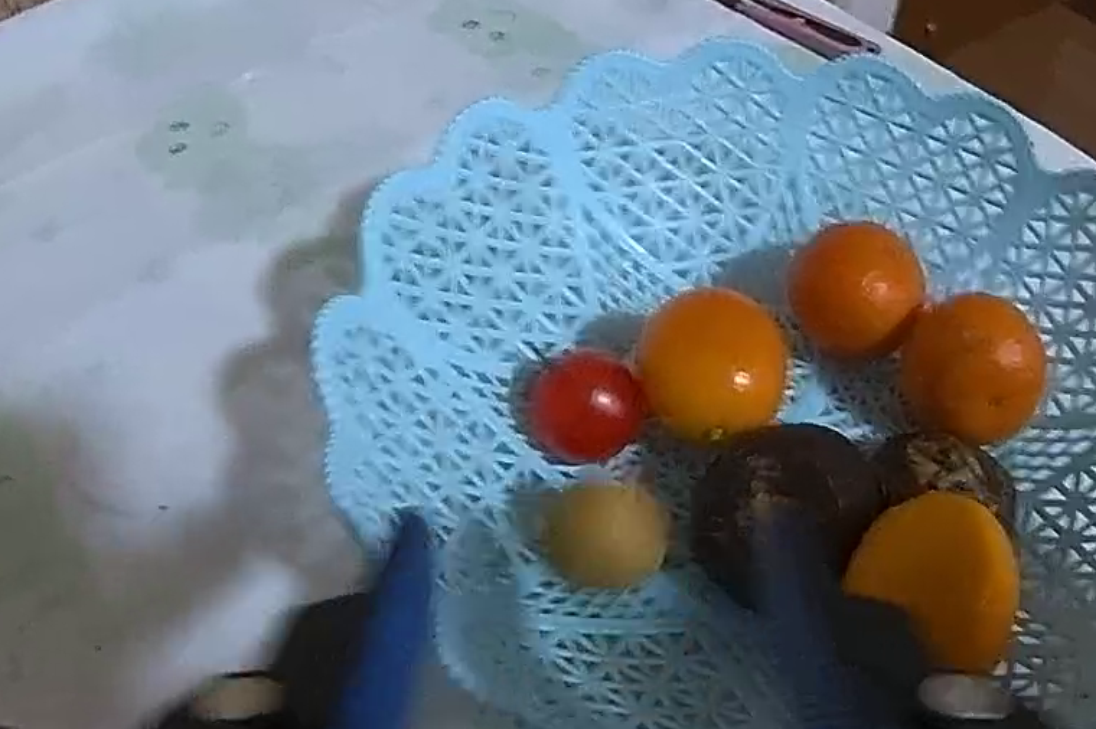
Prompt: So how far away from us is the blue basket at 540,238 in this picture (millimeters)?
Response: roughly 241 millimeters

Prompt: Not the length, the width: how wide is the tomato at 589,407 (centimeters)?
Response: roughly 2.8 centimeters

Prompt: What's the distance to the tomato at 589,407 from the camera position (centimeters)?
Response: roughly 20.7 centimeters

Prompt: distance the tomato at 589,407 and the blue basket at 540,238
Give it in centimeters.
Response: roughly 5.5 centimeters

